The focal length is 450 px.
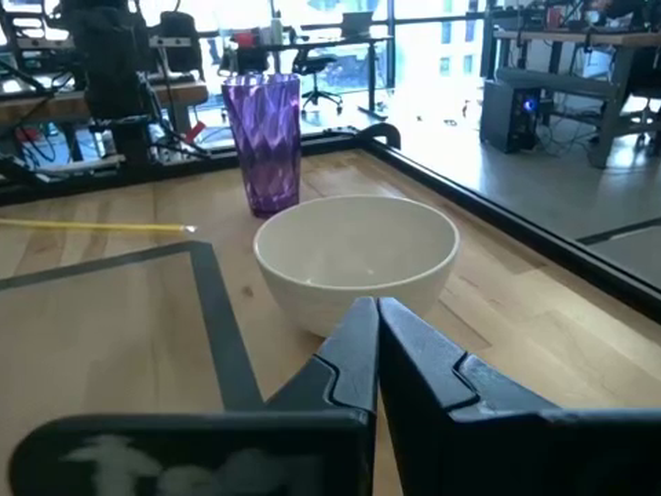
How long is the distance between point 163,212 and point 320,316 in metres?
0.375

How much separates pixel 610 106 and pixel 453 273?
10.018ft

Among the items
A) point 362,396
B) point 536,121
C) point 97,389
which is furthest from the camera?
point 536,121

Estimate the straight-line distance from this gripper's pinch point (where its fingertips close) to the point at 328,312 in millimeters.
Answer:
168

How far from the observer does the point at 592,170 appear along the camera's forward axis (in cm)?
292.2

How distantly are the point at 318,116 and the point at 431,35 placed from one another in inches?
61.20

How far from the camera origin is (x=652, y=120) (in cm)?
304.1

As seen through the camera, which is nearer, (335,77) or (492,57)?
(492,57)

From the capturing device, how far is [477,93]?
4530 mm

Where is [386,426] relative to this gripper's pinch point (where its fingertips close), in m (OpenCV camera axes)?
(0.020, 0.089, 0.158)

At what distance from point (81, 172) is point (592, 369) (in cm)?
68.3

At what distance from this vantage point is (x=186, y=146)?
0.727m

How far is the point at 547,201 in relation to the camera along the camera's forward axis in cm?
252.3

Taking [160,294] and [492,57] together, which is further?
[492,57]

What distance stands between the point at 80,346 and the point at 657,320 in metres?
0.442

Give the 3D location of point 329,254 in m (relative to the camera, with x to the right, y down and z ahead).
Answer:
(0.000, 0.005, 0.390)

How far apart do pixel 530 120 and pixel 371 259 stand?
337.0cm

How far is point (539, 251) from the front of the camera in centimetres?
43.2

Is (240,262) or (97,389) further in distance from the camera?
(240,262)

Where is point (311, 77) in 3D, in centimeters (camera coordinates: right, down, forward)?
(-19.4, -179.4, 471.2)

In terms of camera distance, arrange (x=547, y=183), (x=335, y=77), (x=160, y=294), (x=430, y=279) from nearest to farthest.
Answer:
(x=430, y=279) → (x=160, y=294) → (x=547, y=183) → (x=335, y=77)

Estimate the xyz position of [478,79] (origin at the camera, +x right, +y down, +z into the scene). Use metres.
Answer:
(1.643, -1.871, 4.893)

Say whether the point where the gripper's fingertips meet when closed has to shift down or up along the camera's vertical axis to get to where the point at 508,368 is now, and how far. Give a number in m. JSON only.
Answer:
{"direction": "down", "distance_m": 0.064}

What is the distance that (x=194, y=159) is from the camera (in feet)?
2.354

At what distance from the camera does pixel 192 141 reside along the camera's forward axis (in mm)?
733

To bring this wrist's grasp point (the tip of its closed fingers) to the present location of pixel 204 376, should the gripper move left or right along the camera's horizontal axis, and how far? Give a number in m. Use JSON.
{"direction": "left", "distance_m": 0.101}

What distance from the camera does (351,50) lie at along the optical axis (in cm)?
465.4
